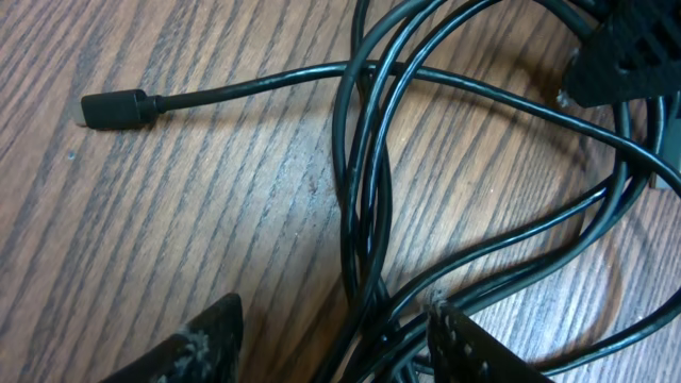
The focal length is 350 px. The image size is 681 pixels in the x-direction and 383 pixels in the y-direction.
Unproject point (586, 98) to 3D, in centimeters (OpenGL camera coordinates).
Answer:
(8.6, 3.3, -12.1)

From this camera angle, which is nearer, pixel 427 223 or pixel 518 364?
pixel 518 364

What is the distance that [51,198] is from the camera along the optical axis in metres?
0.122

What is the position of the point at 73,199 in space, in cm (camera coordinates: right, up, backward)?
(-9.6, -0.3, -12.2)

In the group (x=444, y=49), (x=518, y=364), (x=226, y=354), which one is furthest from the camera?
(x=444, y=49)

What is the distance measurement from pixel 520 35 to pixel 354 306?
5.08 inches

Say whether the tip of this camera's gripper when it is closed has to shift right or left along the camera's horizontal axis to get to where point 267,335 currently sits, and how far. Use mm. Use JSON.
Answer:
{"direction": "left", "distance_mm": 25}

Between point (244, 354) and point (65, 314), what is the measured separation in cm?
6.2

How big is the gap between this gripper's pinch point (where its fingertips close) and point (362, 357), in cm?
2.9

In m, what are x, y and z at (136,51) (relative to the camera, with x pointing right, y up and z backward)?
(-0.079, 0.054, -0.132)

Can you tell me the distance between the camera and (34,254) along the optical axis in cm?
11.9

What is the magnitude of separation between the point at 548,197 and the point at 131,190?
0.515 ft

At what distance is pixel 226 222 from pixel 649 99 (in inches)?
6.57

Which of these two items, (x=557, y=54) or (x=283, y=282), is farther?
(x=557, y=54)

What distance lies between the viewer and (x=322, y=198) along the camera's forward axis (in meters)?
0.128

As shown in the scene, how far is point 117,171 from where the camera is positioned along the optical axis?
12.5 cm

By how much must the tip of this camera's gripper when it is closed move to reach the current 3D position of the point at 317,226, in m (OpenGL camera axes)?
(-0.008, 0.021, -0.031)

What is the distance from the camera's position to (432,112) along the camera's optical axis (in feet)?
0.447

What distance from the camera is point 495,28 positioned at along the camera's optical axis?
14.4 cm

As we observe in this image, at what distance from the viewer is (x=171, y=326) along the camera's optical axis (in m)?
0.118

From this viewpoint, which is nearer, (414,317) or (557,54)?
(414,317)

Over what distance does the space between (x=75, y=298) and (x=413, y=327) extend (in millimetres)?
116

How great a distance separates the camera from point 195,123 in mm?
129

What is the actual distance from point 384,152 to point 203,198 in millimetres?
68

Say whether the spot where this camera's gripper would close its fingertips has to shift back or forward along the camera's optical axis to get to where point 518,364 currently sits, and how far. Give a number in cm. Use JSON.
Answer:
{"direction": "back", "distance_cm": 3.5}

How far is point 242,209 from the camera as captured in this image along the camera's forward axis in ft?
0.412

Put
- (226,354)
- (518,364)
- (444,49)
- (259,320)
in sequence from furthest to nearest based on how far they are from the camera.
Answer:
(444,49) > (259,320) > (226,354) > (518,364)
